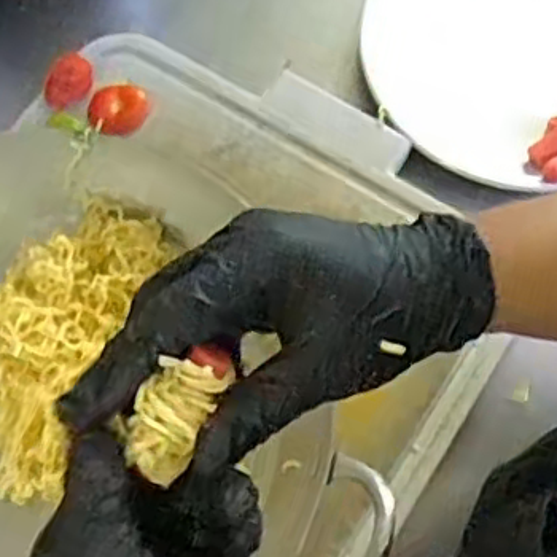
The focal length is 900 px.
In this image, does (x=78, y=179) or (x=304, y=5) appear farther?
(x=304, y=5)

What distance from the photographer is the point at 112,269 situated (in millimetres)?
528

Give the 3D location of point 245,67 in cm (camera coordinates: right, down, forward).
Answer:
(-2.7, -17.5, 74.7)

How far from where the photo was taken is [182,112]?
0.604 metres

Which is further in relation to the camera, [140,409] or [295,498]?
[295,498]

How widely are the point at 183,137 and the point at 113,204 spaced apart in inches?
3.08

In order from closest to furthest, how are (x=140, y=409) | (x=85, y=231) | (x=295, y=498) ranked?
(x=140, y=409) < (x=295, y=498) < (x=85, y=231)

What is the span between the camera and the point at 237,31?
0.743 meters

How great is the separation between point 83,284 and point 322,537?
196mm

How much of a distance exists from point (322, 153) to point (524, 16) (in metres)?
0.191

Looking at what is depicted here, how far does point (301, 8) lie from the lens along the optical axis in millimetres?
724

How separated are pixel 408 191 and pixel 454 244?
0.786ft

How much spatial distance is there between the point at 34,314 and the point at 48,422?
60 mm

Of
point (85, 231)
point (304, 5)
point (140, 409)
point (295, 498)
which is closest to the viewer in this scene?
point (140, 409)

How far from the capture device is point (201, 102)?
1.977ft

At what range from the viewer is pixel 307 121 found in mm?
591

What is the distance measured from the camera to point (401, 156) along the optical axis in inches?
23.05

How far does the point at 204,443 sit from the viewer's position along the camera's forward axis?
30.8 cm

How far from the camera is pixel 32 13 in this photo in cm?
68.2

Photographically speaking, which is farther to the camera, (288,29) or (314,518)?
(288,29)

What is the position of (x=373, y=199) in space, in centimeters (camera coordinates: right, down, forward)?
(6.1, -5.1, 57.1)

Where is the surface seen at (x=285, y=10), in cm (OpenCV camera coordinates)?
(0.6, -21.8, 72.9)

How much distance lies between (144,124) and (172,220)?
3.67 inches
